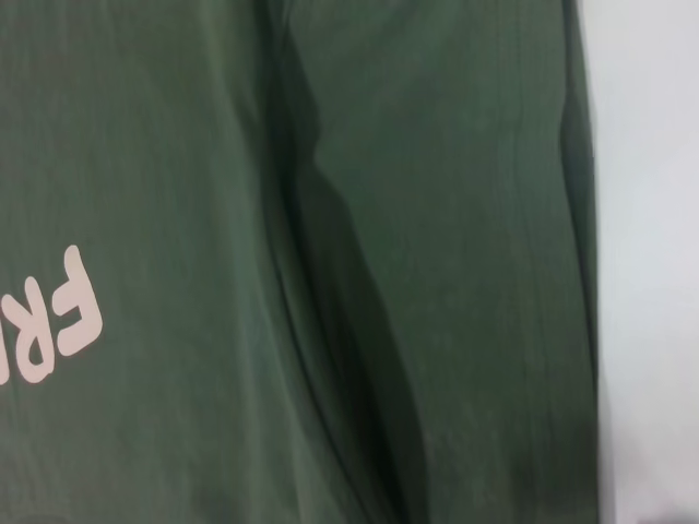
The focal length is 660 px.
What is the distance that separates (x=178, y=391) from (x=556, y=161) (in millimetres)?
175

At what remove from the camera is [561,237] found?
19.1 centimetres

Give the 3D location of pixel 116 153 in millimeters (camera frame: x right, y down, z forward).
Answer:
(-106, -49, 294)

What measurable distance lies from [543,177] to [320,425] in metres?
0.105

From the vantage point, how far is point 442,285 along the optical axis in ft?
0.691

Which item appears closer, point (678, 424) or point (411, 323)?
point (678, 424)

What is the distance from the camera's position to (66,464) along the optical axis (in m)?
0.316

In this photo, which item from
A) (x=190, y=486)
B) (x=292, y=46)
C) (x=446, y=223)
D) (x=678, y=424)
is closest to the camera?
(x=678, y=424)

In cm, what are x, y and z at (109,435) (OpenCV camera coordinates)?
(-11.0, 7.6, 29.8)

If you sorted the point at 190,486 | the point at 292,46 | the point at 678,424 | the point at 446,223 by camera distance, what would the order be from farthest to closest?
the point at 190,486
the point at 292,46
the point at 446,223
the point at 678,424

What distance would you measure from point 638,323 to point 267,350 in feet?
0.402

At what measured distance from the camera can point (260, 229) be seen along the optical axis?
226 millimetres

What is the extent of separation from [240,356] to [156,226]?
2.77 inches

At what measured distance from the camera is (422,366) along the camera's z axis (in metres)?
0.215

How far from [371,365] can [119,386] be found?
0.432ft

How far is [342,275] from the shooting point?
0.230 m

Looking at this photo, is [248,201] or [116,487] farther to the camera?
[116,487]

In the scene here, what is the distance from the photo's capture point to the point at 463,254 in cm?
20.7

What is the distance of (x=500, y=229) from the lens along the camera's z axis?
7.88 inches

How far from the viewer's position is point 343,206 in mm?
230

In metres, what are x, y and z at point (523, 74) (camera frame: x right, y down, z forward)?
(0.049, -0.055, 0.195)
